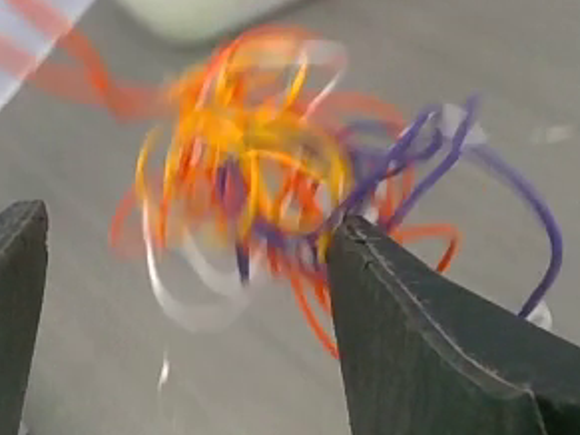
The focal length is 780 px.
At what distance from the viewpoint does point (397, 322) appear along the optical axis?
0.334ft

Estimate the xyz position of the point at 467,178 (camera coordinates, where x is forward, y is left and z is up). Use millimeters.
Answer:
(510, -111, 26)

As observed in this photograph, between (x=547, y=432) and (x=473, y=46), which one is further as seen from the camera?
(x=473, y=46)

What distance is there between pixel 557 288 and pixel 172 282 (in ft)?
0.823

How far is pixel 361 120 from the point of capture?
0.554m

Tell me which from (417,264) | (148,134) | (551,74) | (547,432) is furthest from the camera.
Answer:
(148,134)

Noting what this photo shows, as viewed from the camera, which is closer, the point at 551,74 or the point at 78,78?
the point at 551,74

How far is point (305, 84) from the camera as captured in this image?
0.584 metres

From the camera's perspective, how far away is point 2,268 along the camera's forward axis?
115 mm

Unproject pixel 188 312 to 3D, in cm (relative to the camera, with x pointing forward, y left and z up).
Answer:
(54.3, 7.1, -6.4)

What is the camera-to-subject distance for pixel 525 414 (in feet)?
0.215

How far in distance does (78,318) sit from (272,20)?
27.6cm

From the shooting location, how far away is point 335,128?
1.829ft

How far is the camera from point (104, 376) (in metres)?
0.546

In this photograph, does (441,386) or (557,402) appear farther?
(441,386)

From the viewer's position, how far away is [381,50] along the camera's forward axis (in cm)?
57.1

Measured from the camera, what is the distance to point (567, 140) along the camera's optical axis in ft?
1.629

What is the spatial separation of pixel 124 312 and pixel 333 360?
16.0 centimetres

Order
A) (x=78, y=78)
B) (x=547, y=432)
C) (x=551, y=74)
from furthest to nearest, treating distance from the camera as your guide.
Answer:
(x=78, y=78) > (x=551, y=74) > (x=547, y=432)

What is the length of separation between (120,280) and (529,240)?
11.11 inches

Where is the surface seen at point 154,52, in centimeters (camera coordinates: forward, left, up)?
(65.3, 11.6, 14.1)

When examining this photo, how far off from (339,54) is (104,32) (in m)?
0.234

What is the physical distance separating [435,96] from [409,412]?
1.518ft
